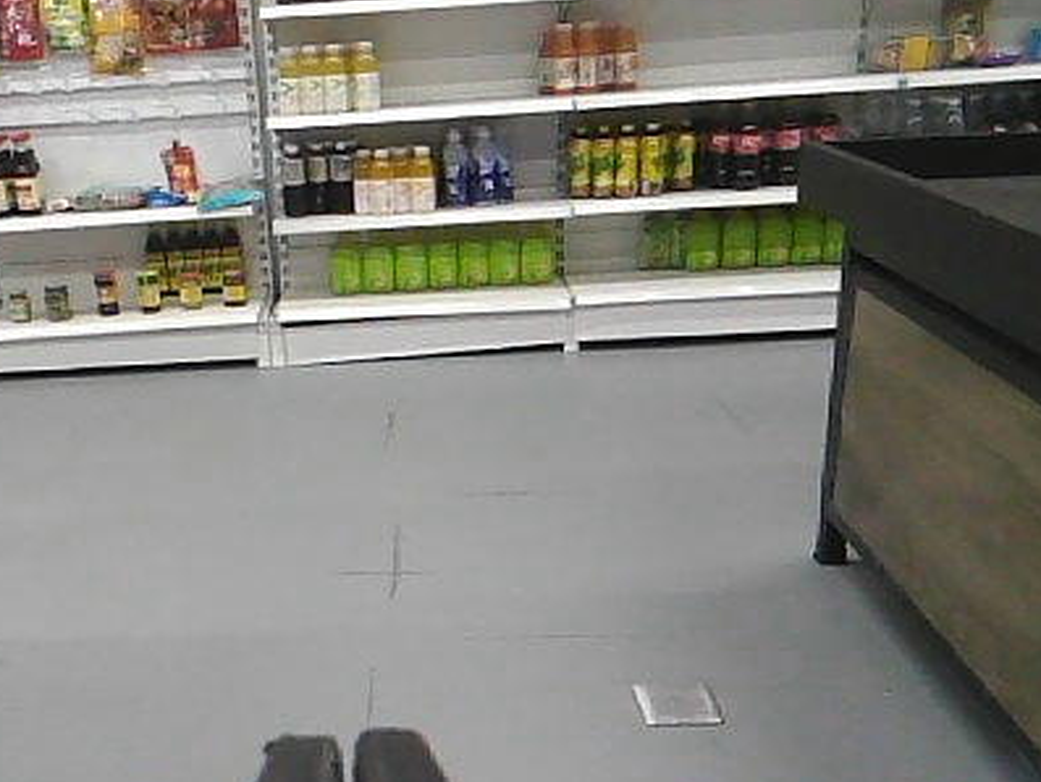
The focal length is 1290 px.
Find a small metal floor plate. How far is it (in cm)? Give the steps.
Pixel: (667, 704)
Opposite edges: (638, 704), (717, 704)
Size in pixels = 717 - 638 = 79 px
Actual size ~ 11.6 cm
Distance = focal length * actual size / size in pixels = 1290 * 11.6 / 79 = 189.4 cm
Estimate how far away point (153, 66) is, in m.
4.05
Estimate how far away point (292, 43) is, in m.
4.01
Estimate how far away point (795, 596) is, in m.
2.29
